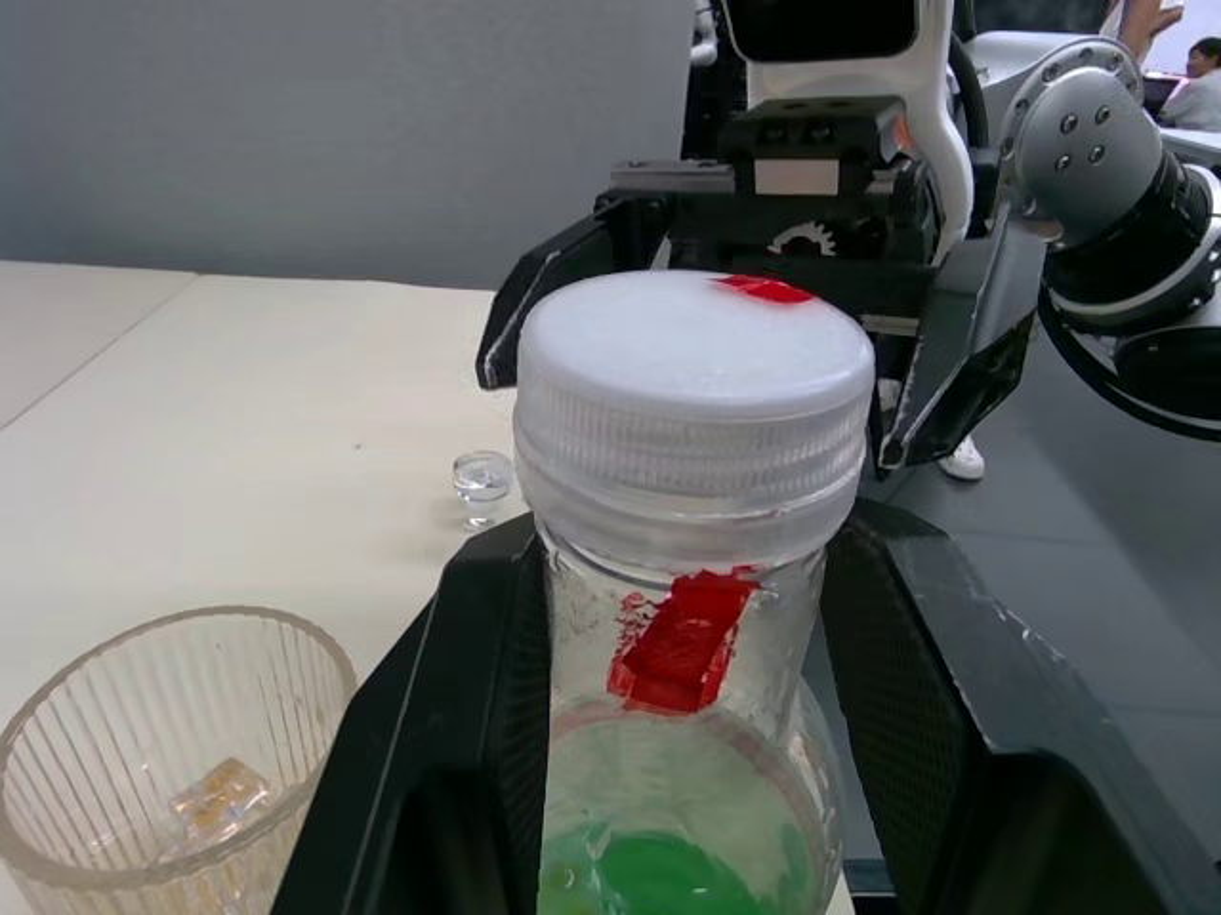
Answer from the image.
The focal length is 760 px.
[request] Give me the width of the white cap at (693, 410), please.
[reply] 1.3 inches
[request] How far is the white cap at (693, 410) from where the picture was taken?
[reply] 2.5 inches
